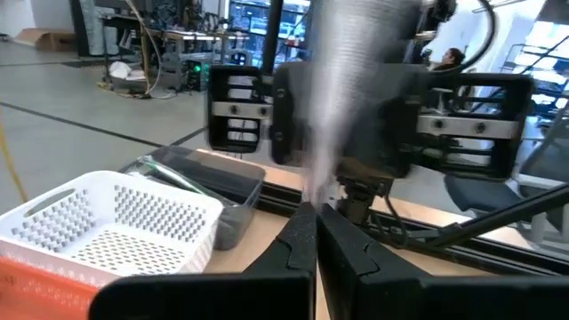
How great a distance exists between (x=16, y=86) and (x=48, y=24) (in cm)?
241.4

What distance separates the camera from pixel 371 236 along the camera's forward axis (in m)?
0.490

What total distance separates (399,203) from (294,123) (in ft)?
1.734

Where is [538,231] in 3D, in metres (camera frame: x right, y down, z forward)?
(1.378, 0.376, 1.561)

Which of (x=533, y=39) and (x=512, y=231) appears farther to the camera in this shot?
(x=533, y=39)

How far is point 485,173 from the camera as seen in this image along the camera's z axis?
0.158m

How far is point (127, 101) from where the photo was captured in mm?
3710

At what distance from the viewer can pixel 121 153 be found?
2461mm

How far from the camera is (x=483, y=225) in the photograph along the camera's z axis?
440mm

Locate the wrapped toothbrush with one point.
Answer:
(317, 188)

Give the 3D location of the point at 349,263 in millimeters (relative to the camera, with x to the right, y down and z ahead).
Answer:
(14, 23, 65)

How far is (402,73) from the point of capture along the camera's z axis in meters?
0.142

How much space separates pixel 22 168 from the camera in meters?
2.009

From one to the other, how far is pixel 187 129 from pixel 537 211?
3.178 m

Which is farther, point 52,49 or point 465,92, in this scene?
point 52,49

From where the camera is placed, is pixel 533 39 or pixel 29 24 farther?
pixel 29 24

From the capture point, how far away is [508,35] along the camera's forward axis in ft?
14.143

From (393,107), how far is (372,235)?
1.267 ft
